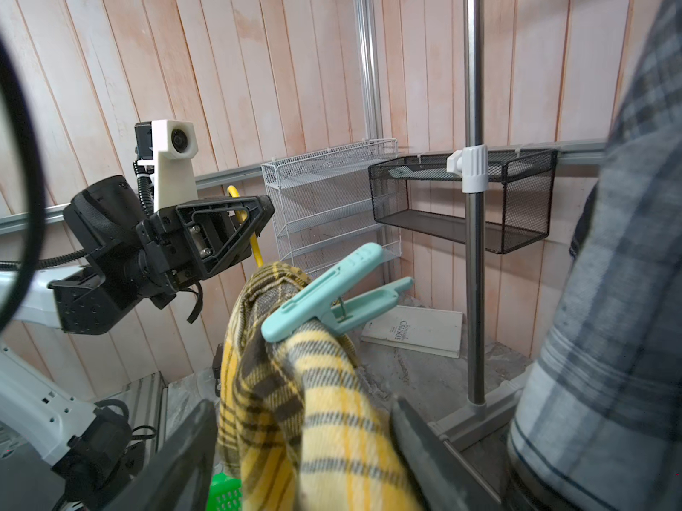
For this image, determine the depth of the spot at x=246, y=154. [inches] 27.8 in
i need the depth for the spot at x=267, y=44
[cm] 67.5 cm
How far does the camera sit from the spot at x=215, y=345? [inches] 30.2 in
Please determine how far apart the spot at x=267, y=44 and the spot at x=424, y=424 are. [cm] 81.7 cm
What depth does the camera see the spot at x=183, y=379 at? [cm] 67.1 cm
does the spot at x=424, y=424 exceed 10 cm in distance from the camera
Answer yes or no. no
